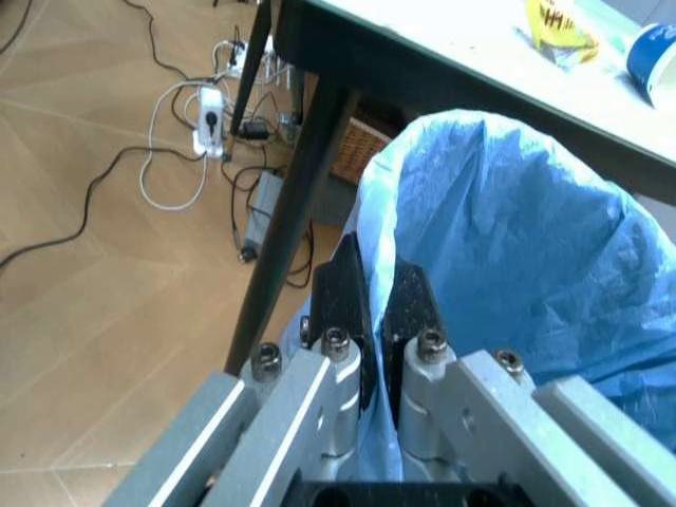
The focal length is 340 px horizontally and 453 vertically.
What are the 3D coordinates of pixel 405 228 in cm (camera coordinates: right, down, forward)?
(3.6, -1.0, 18.4)

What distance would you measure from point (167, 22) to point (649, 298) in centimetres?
175.9

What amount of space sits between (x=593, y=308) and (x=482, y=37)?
0.703ft

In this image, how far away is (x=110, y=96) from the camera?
1.148 metres

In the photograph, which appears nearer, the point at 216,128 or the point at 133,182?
the point at 133,182

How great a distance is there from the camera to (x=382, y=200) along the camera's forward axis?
0.355 ft

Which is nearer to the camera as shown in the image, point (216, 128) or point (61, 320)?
point (61, 320)

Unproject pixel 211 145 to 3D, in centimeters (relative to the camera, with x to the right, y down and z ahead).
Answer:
(-43.6, -28.0, 117.4)

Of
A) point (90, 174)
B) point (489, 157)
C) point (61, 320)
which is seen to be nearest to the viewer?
point (489, 157)

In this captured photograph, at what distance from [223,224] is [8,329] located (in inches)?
20.74

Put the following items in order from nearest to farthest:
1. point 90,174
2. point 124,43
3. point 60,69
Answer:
point 90,174, point 60,69, point 124,43

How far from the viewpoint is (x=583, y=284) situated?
219 millimetres

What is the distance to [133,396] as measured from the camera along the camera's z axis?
751 millimetres

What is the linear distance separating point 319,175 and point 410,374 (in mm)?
325

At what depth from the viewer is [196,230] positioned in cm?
102.1

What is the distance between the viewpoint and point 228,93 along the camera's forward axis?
1398 mm

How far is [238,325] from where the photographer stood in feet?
1.771

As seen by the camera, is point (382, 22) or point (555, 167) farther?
point (382, 22)

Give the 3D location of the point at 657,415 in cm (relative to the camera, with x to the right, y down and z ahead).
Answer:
(18.2, 7.0, 19.3)

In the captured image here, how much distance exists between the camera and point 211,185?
1.127 metres

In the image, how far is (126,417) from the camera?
0.727 meters

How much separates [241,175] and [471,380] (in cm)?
120.7
